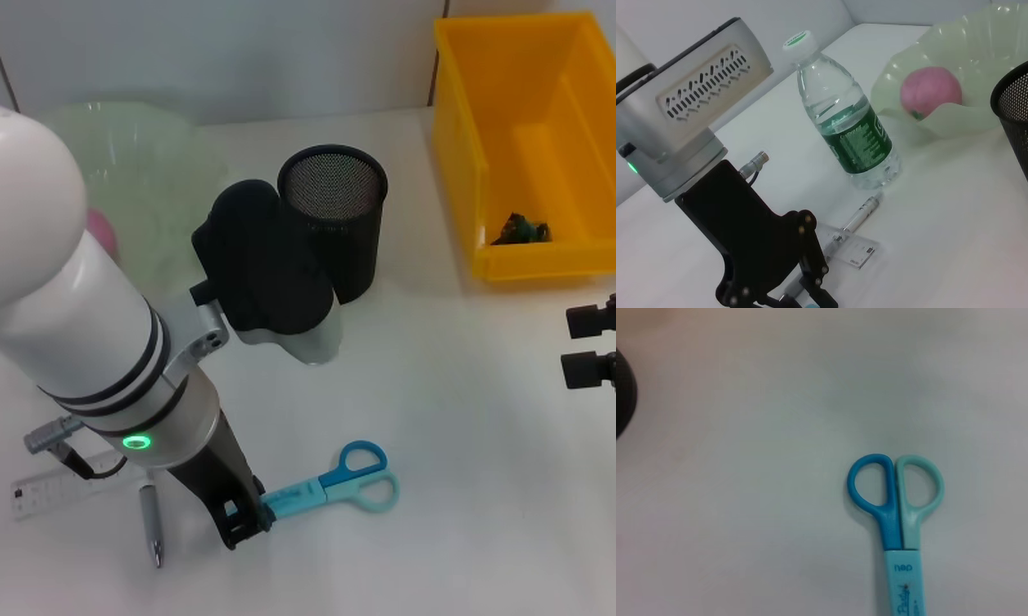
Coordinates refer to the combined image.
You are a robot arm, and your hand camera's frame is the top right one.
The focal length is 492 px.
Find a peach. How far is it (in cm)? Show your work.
Pixel: (931, 92)
Endpoints: (901, 101), (957, 80)
Size in the image = √((957 - 901)² + (101 - 80)²) = 60 px
Physical size ≈ 6.4 cm
Distance = focal length × physical size / size in the image = 492 × 6.4 / 60 = 52.5 cm
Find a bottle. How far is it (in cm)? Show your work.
Pixel: (845, 121)
Endpoints: (793, 36), (885, 183)
Size in the image = √((885 - 793)² + (183 - 36)²) = 173 px
Physical size ≈ 18.2 cm
Distance = focal length × physical size / size in the image = 492 × 18.2 / 173 = 51.8 cm
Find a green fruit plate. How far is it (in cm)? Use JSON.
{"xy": [1004, 30], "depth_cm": 59.2}
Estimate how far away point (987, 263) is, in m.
0.377
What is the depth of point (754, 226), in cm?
35.2
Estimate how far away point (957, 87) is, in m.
0.542
